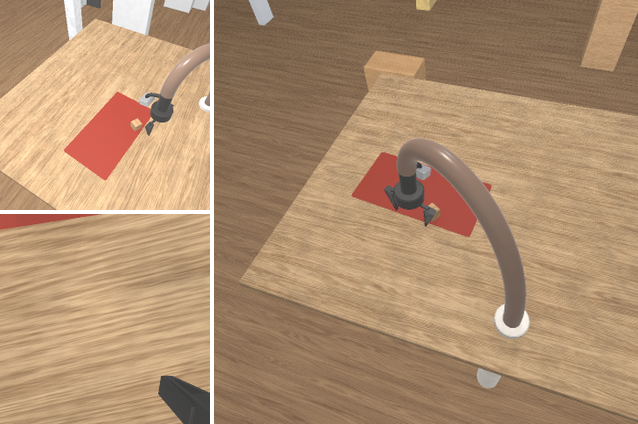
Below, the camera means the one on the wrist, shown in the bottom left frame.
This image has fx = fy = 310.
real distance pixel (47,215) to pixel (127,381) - 141 mm
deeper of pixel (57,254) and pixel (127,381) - Pixel (127,381)
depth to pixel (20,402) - 244 mm
